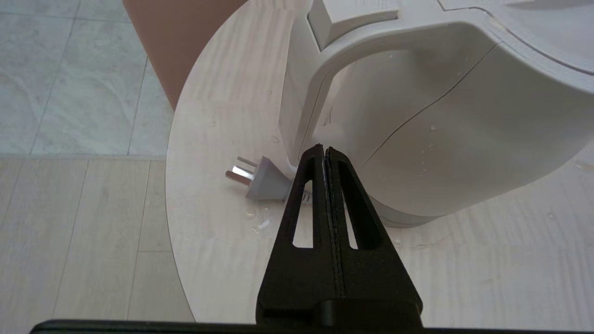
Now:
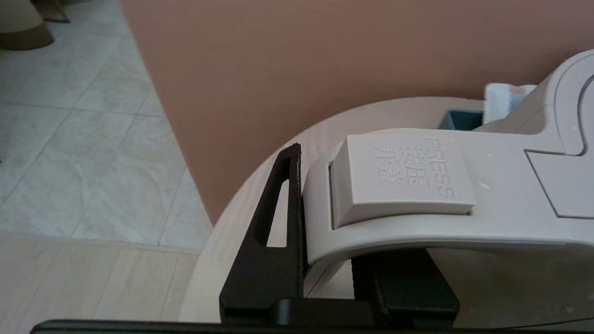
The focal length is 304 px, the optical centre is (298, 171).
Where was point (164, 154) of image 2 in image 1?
[117, 62]
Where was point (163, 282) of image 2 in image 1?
[139, 188]
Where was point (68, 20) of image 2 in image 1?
out of view
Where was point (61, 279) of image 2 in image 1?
[32, 193]
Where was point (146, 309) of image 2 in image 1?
[127, 213]
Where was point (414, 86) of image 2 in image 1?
out of view
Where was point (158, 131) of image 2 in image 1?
[104, 37]
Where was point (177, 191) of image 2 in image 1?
[138, 101]
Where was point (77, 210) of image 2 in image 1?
[31, 126]
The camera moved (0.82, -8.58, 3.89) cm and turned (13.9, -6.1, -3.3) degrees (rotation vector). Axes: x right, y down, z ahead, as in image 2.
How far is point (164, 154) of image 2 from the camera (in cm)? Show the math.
Match in image 1: (117, 62)
Lens distortion: small
Without the rotation = (117, 62) rotated by (-13.9, 6.1, 3.3) degrees = (171, 135)
Disparity in y = 135 - 154 = -19 px
Pixels from centre = 135 - 171 = -36 px
Depth = (focal length × move down - pixels from centre × move ahead) / disparity = (304 × (-8.58) - (-36) × 3.89) / (-19) = (-2608.32 - (-140.04)) / (-19) = -2468.28 / (-19) = 129.9 cm
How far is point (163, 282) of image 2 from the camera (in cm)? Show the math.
Match in image 1: (139, 188)
Lens distortion: small
Without the rotation = (139, 188) rotated by (-13.9, 6.1, 3.3) degrees = (170, 253)
Disparity in y = 253 - 282 = -29 px
Pixels from centre = 253 - 171 = 82 px
Depth = (focal length × move down - pixels from centre × move ahead) / disparity = (304 × (-8.58) - 82 × 3.89) / (-29) = (-2608.32 - 318.98) / (-29) = -2927.3 / (-29) = 100.9 cm
